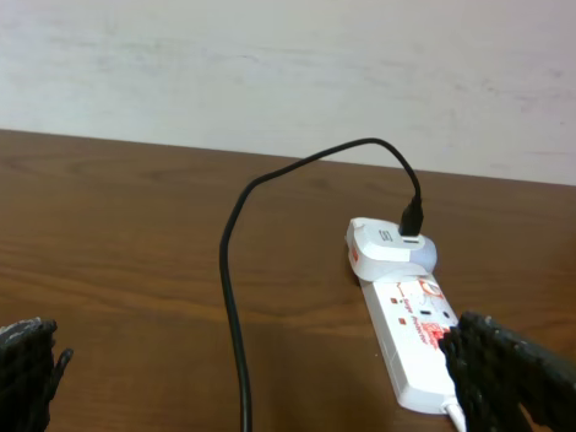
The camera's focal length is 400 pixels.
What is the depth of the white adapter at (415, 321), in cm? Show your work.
Actual size: about 6.7 cm
Opposite edges: (376, 333), (453, 311)
Apparent size = sqrt((453 - 376)^2 + (333 - 311)^2) = 80 px
Distance from the camera = focal length * actual size / apparent size = 400 * 6.7 / 80 = 33.5 cm
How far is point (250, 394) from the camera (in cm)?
27.0
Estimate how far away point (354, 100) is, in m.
0.58
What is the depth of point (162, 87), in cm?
58.5
